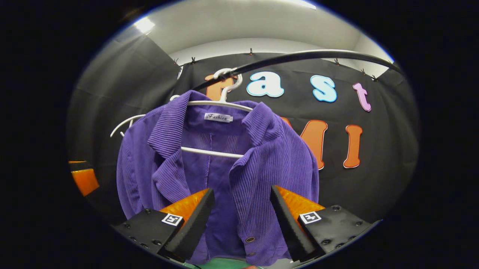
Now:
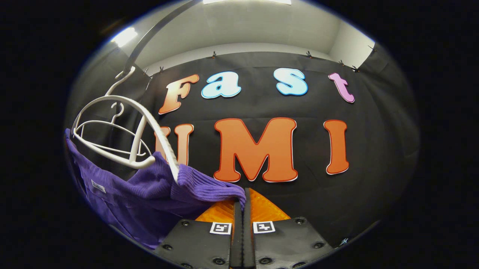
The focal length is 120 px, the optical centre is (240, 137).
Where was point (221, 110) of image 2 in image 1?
hidden
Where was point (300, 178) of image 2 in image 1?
[325, 168]
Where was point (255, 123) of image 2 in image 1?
[297, 123]
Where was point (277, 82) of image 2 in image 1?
[314, 88]
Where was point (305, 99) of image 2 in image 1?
[334, 106]
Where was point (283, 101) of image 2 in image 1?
[318, 105]
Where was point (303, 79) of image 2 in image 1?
[333, 87]
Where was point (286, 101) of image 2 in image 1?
[320, 106]
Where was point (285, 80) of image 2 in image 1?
[319, 87]
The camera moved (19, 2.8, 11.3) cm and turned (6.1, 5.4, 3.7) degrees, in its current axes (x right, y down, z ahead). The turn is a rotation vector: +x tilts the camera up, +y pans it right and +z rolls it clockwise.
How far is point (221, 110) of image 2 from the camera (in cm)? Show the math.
Match in image 1: hidden, so can't triangulate
Estimated depth ≈ 59.5 cm
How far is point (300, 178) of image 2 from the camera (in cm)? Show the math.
Match in image 1: (325, 168)
Lens distortion: too large to triangulate
Estimated depth ≈ 45.3 cm
